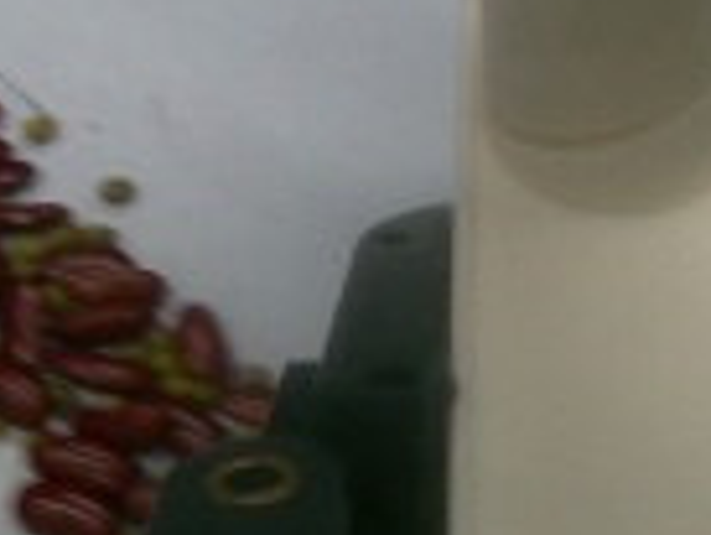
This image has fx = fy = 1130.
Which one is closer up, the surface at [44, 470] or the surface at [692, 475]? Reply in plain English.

Between the surface at [692, 475] and the surface at [44, 470], the nearer to the camera turns out to be the surface at [692, 475].

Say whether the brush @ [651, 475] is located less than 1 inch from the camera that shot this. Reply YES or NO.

NO

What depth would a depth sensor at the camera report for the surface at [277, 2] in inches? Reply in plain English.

From where the picture was taken, the surface at [277, 2] is about 8.8 inches away.

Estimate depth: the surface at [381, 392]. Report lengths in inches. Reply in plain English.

The surface at [381, 392] is at a depth of 3.2 inches.

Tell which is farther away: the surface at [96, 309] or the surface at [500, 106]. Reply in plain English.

For the surface at [96, 309] versus the surface at [500, 106], the deeper object is the surface at [96, 309].

